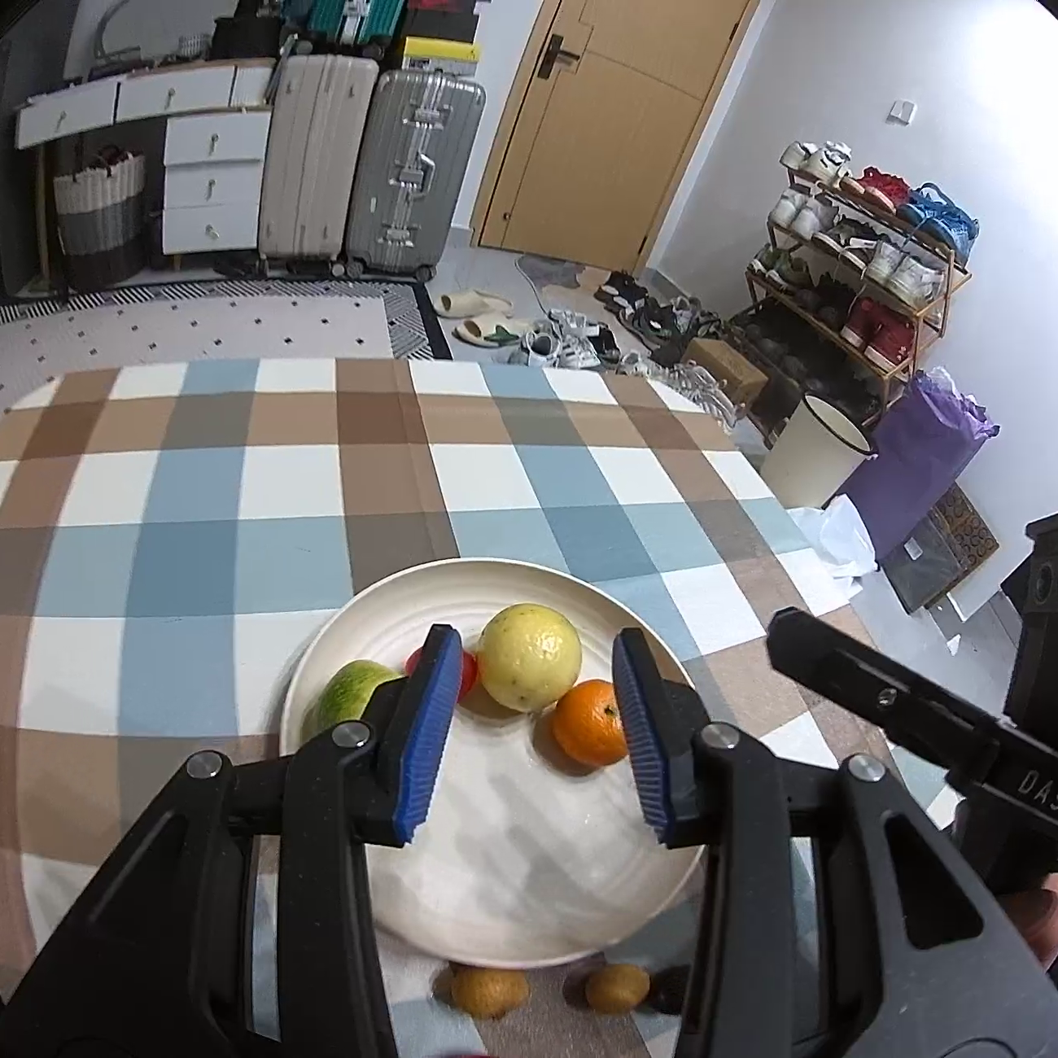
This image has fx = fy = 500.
(1) i want the green-yellow fruit at (531, 655) where the white plate at (535, 861) is. how far left/right, up/down and forward/back in camera terms?
[1] 0.2 centimeters right; 9.3 centimeters down; 2.4 centimeters back [2] 0.2 centimeters right; 9.3 centimeters up; 2.4 centimeters back
Solution: [1] 0.2 centimeters right; 9.3 centimeters down; 2.4 centimeters back
(2) Is the green-yellow fruit at (531, 655) too wide to fit between gripper fingers that open to 6 centimeters?
[1] No [2] Yes
Solution: [1] No
